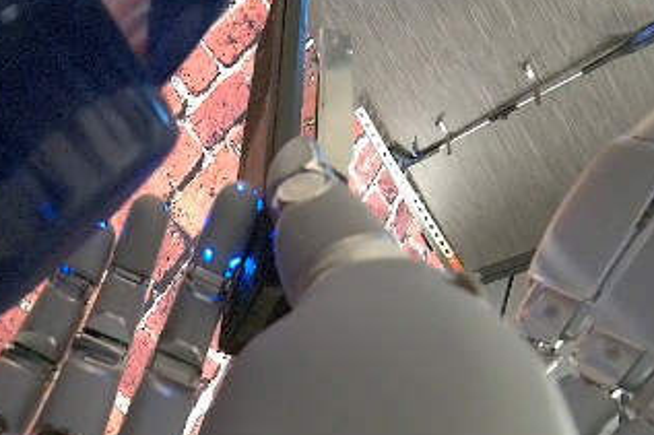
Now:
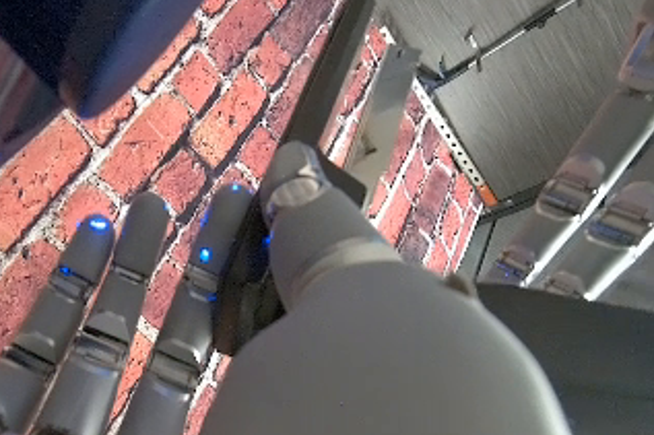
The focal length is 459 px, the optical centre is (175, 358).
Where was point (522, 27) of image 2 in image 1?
[487, 118]
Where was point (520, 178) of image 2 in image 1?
[488, 253]
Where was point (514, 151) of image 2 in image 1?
[482, 228]
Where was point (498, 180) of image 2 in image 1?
[467, 253]
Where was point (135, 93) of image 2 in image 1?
hidden
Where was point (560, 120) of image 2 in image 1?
[523, 203]
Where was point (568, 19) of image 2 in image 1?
[528, 115]
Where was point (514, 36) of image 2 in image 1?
[480, 125]
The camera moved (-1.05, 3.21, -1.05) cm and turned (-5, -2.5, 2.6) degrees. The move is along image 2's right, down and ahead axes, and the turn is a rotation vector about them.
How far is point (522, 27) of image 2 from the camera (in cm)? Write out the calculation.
In image 1: (487, 118)
Lens distortion: small, but non-square pixels can throw off triangulation
Estimated depth ≈ 152.5 cm
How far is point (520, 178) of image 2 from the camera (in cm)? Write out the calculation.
In image 1: (488, 253)
Lens distortion: small, but non-square pixels can throw off triangulation
Estimated depth ≈ 183.7 cm
